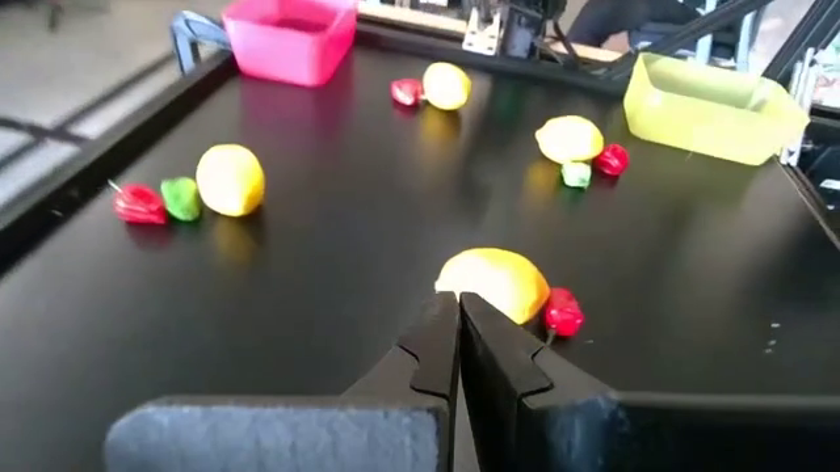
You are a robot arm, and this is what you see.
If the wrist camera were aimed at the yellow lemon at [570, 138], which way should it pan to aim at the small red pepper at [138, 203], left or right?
left
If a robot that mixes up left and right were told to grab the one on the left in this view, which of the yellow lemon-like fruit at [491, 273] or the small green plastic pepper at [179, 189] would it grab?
the yellow lemon-like fruit
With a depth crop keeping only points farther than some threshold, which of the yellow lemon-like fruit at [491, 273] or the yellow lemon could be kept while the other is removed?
the yellow lemon
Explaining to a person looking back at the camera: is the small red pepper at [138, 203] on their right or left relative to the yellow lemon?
right
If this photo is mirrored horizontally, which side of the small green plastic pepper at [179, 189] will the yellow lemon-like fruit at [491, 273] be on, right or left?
left
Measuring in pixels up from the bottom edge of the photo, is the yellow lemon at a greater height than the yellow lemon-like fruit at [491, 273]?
yes
